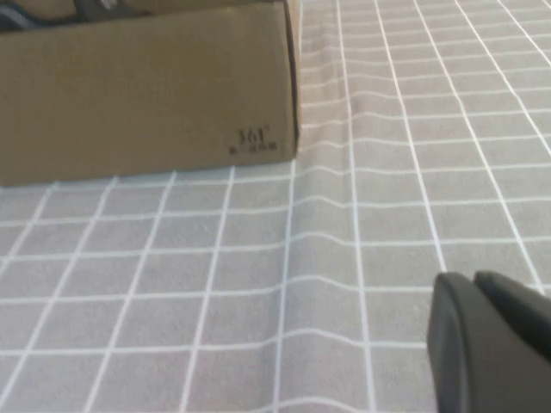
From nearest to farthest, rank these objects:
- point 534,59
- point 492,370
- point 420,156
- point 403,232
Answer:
point 492,370 → point 403,232 → point 420,156 → point 534,59

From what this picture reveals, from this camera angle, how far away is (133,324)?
0.297 metres

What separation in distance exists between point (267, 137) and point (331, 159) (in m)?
0.054

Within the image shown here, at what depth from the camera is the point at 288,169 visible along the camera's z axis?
400mm

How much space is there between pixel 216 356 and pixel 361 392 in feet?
0.252

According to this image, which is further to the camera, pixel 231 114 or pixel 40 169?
pixel 40 169

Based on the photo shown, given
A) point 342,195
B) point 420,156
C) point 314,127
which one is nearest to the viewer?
point 342,195

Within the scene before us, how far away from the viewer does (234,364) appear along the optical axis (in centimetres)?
26.9

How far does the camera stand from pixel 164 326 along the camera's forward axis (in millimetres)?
294

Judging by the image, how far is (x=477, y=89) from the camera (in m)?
0.468

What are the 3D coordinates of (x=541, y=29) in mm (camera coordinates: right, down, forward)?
(291, -195, 555)

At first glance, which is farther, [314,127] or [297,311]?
[314,127]

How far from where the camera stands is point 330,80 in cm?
50.9

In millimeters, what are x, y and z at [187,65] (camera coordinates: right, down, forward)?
(-55, -100, 353)

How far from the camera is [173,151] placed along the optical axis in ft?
1.318

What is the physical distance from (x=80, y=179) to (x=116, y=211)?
60mm

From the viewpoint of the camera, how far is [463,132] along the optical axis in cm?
41.6

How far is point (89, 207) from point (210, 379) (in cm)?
18.5

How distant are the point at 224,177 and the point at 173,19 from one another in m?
0.122

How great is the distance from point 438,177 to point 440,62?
0.644 feet

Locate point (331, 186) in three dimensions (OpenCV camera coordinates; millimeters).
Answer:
(45, -19, 374)

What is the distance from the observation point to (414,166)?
1.267 ft

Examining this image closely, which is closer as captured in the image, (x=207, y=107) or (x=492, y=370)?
(x=492, y=370)
